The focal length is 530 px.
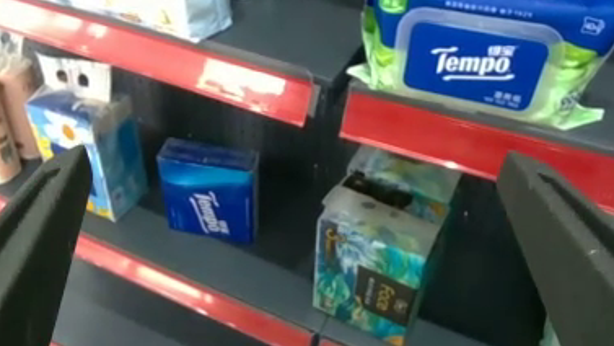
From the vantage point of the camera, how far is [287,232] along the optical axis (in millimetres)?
906

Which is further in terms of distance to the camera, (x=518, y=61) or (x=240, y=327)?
(x=240, y=327)

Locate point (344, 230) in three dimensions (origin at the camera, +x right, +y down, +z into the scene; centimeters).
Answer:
(4.3, 6.9, 65.0)

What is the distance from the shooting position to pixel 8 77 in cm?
92.8

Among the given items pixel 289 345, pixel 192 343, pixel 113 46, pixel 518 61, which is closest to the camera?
pixel 518 61

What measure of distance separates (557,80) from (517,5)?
62 mm

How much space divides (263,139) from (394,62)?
0.572 metres

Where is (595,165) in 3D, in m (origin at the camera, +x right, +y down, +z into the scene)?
(0.212, -0.005, 0.420)

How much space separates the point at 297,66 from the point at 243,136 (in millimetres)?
531

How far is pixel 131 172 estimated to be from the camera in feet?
3.021

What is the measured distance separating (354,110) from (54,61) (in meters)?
0.540

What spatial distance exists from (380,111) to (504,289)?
19.06 inches

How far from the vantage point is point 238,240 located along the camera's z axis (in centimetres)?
89.1

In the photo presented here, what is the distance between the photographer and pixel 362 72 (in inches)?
19.12

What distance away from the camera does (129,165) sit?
35.77 inches

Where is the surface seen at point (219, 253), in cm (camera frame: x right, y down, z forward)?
(-14.6, 13.2, 87.3)

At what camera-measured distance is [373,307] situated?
71.4cm

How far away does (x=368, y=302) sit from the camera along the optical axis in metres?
0.710

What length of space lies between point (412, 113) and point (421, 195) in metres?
0.234

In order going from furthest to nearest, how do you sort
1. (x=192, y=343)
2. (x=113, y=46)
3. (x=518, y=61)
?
1. (x=192, y=343)
2. (x=113, y=46)
3. (x=518, y=61)

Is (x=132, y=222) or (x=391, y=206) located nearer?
(x=391, y=206)

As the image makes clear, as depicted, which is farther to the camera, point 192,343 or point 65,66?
point 192,343

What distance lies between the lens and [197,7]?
1.658ft
